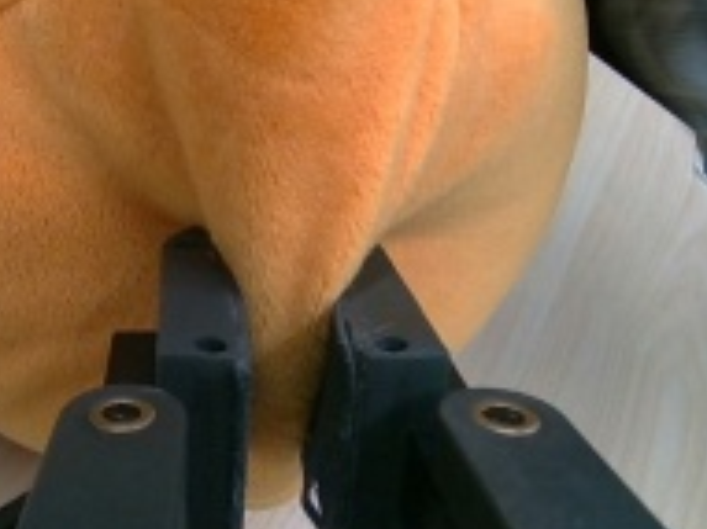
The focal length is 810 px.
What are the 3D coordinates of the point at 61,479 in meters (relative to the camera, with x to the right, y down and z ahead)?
(-0.023, 0.017, 0.061)

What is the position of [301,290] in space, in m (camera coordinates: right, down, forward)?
(-0.006, 0.003, 0.089)

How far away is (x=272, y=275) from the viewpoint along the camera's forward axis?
0.289 ft

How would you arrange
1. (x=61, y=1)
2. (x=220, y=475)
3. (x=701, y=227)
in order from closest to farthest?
1. (x=220, y=475)
2. (x=61, y=1)
3. (x=701, y=227)

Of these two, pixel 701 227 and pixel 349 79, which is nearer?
pixel 349 79

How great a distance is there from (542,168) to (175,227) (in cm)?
5.2

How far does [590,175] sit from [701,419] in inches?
4.38

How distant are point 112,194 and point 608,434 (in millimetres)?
197

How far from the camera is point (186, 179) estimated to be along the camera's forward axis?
0.091 meters

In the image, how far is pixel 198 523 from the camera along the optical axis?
0.081 m

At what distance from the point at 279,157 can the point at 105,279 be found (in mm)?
30

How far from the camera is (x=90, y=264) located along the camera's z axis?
0.096 meters

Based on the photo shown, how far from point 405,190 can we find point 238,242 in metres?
0.021

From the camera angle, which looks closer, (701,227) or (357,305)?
(357,305)

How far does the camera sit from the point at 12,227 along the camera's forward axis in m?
0.093

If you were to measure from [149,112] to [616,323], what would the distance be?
0.768 feet

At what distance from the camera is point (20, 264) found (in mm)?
94

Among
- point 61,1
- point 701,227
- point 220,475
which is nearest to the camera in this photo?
point 220,475

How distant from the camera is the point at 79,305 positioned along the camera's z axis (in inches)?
3.92

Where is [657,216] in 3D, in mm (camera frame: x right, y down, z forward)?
(121, -20, 359)

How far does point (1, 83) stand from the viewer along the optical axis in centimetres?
8.8

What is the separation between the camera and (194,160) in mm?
87
